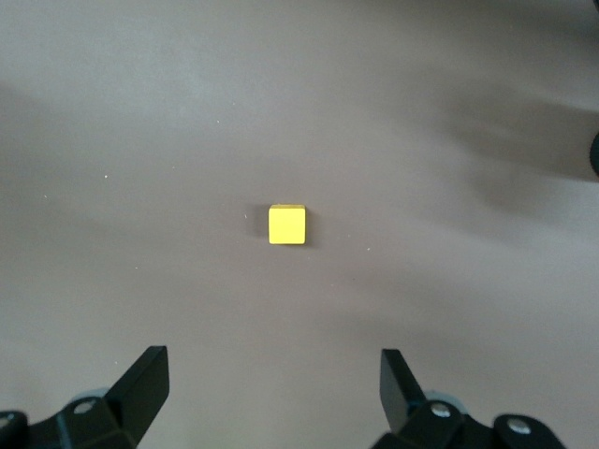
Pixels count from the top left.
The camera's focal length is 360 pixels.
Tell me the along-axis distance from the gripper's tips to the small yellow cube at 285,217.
34.0 cm

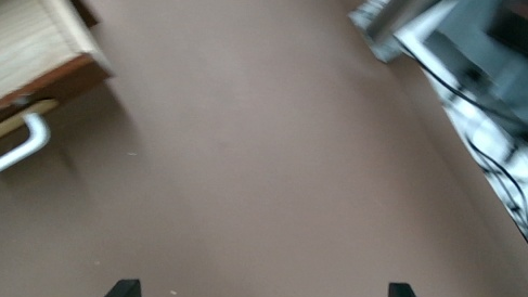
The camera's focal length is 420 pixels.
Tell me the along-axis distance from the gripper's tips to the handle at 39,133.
24.2 cm

